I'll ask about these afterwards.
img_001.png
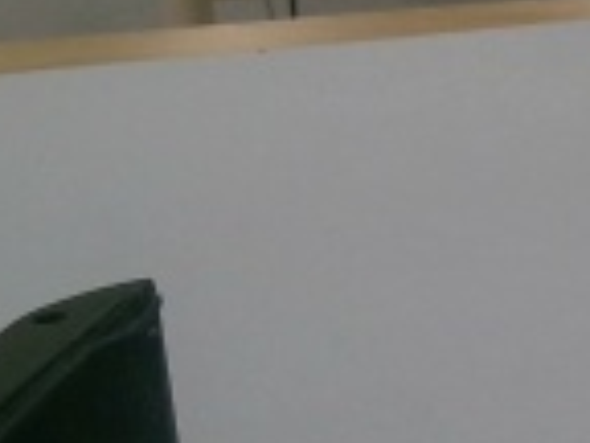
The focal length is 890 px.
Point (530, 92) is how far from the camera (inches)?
15.6 inches

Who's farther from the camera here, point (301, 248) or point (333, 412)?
point (301, 248)

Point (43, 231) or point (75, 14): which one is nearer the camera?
point (43, 231)

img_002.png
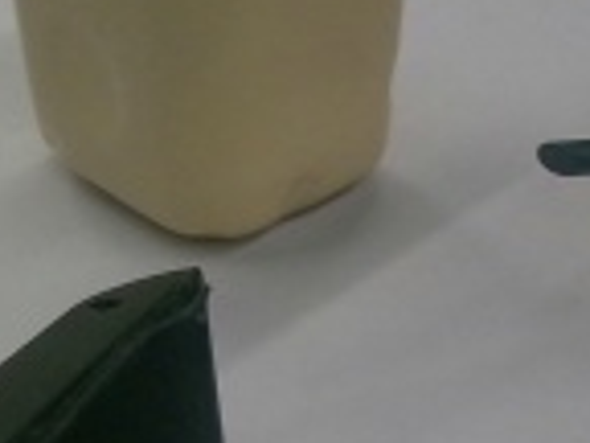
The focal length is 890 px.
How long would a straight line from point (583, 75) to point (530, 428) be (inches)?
8.2 inches

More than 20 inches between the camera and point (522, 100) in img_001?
no

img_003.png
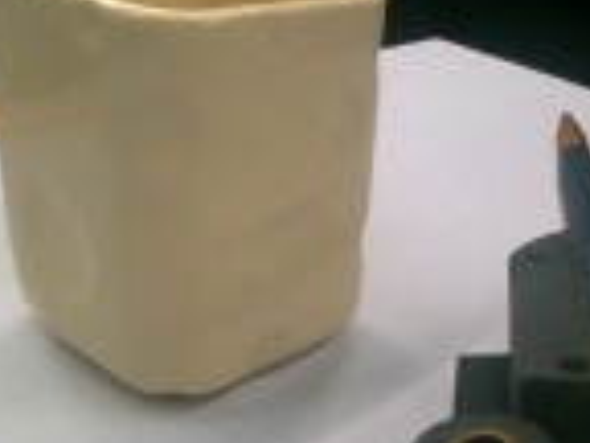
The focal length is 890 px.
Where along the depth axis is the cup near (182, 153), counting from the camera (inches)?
8.9 inches

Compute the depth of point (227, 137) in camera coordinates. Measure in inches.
9.0 inches

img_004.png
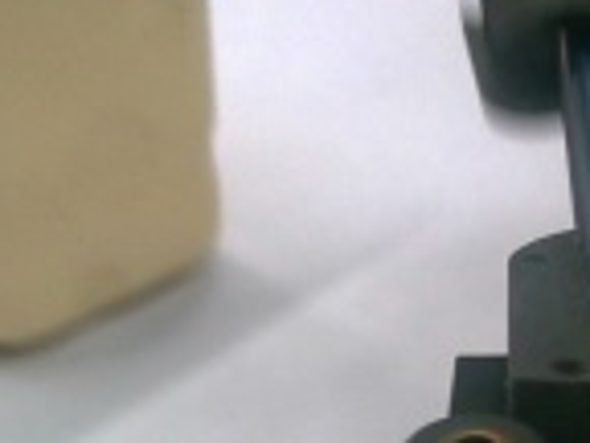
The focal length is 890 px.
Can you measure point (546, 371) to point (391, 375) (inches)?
6.2 inches

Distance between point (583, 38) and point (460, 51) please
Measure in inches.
12.0 inches

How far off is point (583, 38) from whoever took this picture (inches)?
5.5 inches

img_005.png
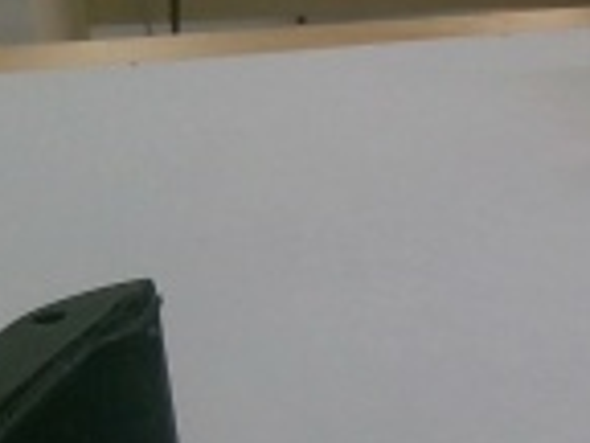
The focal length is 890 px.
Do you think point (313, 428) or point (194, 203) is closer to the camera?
point (313, 428)

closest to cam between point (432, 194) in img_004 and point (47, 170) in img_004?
point (47, 170) in img_004

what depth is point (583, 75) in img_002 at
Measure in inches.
14.7 inches

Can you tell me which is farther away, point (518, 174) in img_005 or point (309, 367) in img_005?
point (518, 174) in img_005

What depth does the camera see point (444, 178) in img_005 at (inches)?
13.5 inches

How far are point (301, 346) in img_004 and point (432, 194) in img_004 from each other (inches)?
3.8 inches

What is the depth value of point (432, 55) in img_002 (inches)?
15.0 inches

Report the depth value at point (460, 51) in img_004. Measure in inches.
17.3 inches

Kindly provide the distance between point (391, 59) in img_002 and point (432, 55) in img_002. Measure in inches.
4.5 inches

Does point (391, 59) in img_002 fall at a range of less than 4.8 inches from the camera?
no

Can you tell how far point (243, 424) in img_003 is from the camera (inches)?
10.2 inches

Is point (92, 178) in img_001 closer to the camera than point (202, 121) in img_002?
no

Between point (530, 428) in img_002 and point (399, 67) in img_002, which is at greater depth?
point (399, 67) in img_002

